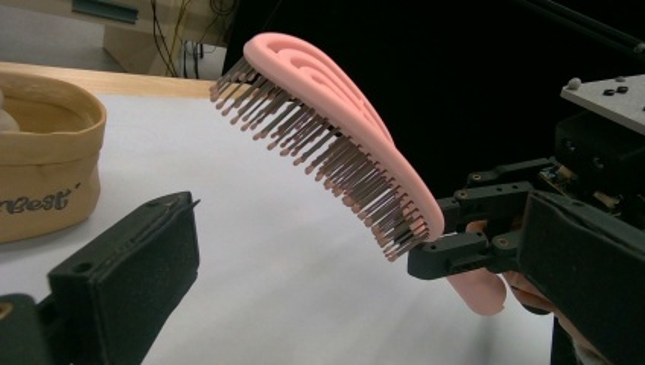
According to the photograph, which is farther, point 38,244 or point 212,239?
point 212,239

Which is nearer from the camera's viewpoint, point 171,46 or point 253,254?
point 253,254

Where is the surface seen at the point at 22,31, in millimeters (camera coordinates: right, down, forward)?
(-1407, -709, 1538)

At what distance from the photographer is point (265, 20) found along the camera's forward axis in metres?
1.32

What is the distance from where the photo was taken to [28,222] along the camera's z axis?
7.39 inches

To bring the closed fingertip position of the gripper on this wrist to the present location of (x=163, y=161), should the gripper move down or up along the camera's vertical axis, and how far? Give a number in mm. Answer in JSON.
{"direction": "up", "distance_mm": 27}

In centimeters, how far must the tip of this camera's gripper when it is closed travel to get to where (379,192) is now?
2.3

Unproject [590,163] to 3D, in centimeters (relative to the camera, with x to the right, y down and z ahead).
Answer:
(13.2, -0.9, 16.1)

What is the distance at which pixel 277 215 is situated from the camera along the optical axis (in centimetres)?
32.4

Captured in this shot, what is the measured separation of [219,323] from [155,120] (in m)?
0.25

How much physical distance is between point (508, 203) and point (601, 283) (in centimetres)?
14.2

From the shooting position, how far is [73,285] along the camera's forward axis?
54mm

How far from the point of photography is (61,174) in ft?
0.61

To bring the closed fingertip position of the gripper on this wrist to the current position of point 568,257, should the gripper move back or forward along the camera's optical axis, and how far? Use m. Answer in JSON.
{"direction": "back", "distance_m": 0.039}

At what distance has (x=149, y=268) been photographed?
0.222 feet

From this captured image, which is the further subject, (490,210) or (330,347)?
(330,347)

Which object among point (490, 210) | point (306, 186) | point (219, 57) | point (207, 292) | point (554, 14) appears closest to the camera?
point (490, 210)

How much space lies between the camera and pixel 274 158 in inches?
16.08

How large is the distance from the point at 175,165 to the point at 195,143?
0.05m

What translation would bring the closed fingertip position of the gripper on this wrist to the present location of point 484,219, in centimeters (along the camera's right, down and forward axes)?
(9.1, 1.6, 9.1)

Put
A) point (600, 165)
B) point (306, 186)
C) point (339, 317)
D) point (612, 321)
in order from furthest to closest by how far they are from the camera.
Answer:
point (306, 186)
point (339, 317)
point (600, 165)
point (612, 321)

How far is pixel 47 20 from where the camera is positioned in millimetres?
1728

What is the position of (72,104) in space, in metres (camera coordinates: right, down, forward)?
(-0.162, -0.051, 0.212)

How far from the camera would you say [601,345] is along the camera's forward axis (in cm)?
6.8

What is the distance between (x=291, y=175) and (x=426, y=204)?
0.28 metres

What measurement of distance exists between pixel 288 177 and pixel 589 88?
287 millimetres

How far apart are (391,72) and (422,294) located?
1.06m
